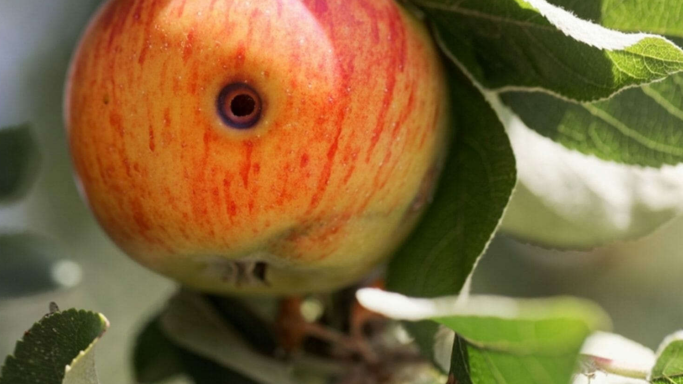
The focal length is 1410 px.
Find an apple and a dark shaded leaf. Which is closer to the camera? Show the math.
Apple: pixel (258, 122), depth ≈ 24.4 cm
Dark shaded leaf: pixel (459, 200), depth ≈ 27.2 cm
Comparison: 24.4 < 27.2
Answer: apple
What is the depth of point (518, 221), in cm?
32.2
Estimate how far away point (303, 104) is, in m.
0.243
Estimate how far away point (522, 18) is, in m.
0.252
